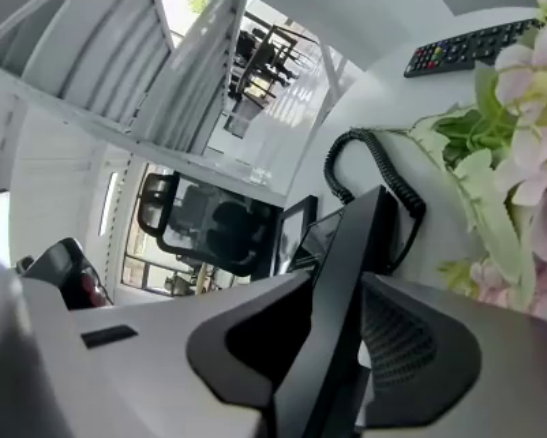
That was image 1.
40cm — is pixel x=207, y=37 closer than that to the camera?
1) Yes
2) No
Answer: 2
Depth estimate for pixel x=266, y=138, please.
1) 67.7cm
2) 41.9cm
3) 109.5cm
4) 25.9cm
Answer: 3
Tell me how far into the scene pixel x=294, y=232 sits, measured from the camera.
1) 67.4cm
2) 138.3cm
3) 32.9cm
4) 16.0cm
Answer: 3
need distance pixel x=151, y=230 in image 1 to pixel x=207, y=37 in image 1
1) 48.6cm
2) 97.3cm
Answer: 2
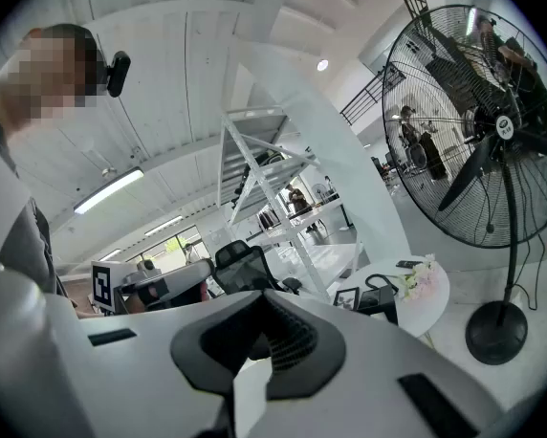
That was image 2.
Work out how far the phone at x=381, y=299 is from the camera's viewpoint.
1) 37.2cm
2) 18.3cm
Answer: 1
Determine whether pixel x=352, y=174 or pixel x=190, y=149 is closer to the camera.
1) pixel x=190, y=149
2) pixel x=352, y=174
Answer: 2
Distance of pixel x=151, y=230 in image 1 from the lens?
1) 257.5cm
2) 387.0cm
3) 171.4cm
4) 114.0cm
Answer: 4
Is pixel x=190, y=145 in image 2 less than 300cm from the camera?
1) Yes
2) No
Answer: 1
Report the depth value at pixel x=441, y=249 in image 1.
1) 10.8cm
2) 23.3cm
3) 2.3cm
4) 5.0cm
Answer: 1
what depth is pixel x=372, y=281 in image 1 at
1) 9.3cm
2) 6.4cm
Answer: 1
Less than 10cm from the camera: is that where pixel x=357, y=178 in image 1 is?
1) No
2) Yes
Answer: 1
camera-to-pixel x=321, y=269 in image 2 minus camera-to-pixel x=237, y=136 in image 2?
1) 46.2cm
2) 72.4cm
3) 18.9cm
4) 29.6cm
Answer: 4
